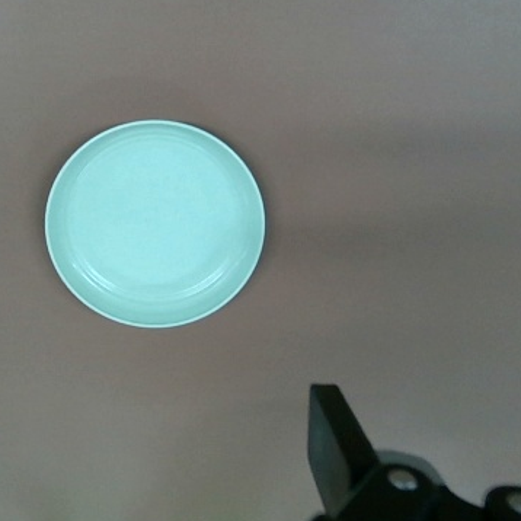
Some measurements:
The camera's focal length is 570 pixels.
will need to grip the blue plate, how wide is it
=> About 197 mm.
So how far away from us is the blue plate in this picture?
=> About 527 mm.
